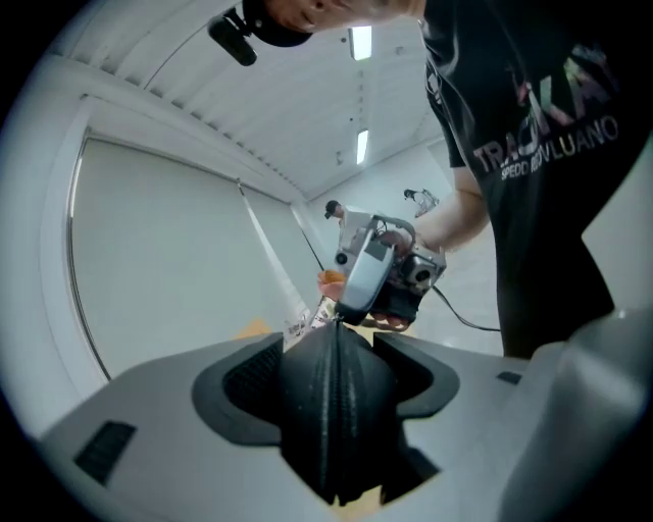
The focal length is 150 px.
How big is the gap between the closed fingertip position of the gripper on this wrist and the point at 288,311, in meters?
1.620

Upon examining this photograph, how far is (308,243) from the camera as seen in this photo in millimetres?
3558

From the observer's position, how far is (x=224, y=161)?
56.97 inches

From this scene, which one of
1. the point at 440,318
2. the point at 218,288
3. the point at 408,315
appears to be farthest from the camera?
the point at 440,318

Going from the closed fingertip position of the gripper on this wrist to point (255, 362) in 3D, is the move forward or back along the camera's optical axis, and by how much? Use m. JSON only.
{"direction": "back", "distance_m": 0.041}

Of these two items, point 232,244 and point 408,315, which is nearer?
point 408,315

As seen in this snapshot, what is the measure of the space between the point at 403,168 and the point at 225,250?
4417 millimetres

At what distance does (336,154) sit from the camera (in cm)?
284.3

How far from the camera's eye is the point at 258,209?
2.083m

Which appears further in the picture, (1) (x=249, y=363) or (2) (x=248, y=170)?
(2) (x=248, y=170)

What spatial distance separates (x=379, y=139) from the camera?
2.812 metres

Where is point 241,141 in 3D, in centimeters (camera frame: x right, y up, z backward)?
(-112.4, 153.4, -158.2)

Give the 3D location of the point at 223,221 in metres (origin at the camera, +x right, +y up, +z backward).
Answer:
(-0.995, 0.349, -1.309)

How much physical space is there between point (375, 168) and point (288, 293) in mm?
3849

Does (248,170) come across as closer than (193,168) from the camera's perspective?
No

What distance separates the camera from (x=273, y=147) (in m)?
1.994

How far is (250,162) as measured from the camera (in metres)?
1.873

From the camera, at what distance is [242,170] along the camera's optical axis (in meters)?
1.795

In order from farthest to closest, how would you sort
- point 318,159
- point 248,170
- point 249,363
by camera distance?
point 318,159
point 248,170
point 249,363

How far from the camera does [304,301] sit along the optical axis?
2.010 meters

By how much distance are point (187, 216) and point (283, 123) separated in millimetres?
1728

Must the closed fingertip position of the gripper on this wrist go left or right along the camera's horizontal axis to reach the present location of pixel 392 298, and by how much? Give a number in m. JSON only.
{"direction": "right", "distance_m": 0.062}

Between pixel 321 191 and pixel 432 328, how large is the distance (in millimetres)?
3893

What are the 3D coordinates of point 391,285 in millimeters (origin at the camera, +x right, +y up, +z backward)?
(73, -32, -167)

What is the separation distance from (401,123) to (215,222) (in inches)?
153.13

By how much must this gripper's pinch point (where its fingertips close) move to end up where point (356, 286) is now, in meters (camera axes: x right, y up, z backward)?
(0.013, 0.033, 0.005)

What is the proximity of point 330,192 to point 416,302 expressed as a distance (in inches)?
167.29
